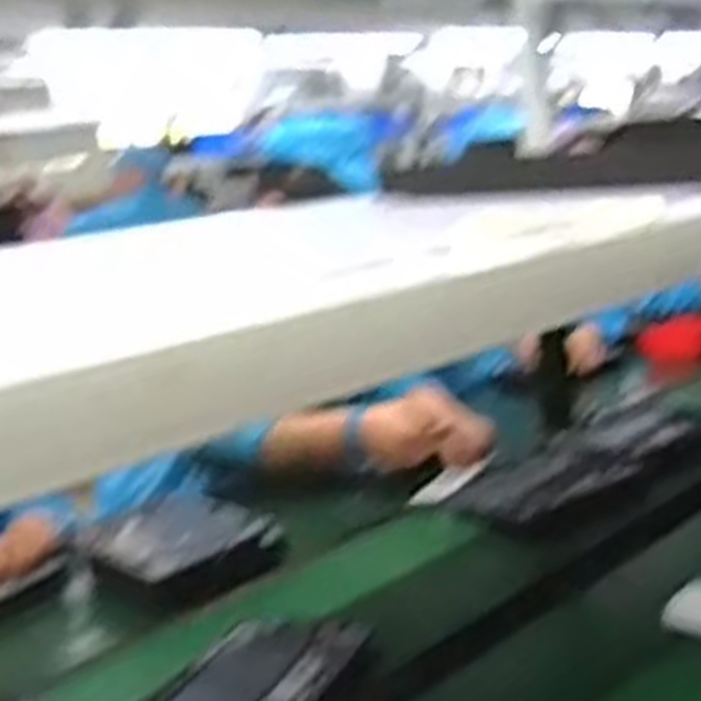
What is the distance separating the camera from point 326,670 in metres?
1.166

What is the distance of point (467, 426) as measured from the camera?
5.960 feet

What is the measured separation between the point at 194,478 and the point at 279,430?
24.5cm

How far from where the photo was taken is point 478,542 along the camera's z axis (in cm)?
148.8

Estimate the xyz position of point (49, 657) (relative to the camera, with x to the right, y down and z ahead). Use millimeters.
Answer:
(-376, 384, 1469)

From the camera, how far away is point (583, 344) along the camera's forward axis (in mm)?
2429

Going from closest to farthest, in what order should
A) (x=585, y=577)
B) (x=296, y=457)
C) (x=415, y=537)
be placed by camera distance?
(x=585, y=577), (x=415, y=537), (x=296, y=457)

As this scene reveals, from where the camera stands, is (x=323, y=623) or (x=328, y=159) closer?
(x=323, y=623)

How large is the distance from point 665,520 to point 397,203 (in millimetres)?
542

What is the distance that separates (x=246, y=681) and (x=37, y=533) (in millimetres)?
523

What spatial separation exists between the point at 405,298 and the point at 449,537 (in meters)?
0.931

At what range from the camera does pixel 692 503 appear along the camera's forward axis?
1551 mm

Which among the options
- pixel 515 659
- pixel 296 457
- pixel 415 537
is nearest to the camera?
pixel 515 659

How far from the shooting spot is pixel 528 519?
1.539 meters

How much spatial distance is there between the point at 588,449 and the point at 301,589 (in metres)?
0.583

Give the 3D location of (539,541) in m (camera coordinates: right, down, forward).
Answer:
(0.243, 0.245, 1.474)

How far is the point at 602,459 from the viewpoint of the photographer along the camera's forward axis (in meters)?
1.730

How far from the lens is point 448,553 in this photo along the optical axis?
1464 mm

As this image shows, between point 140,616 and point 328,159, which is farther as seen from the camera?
point 328,159

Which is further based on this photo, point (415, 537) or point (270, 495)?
point (270, 495)

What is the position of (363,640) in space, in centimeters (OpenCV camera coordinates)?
(1.4, 30.2, 120.8)

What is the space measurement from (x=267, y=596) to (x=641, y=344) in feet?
4.459

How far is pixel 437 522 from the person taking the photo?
1592 mm
